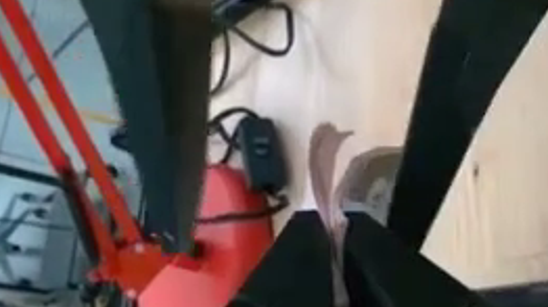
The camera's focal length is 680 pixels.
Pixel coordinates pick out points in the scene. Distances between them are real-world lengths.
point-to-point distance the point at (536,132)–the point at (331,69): 17 cm
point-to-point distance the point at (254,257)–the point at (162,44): 33 cm
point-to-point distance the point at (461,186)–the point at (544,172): 5 cm
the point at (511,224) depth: 30 cm
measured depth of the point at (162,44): 12 cm
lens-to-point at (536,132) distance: 30 cm
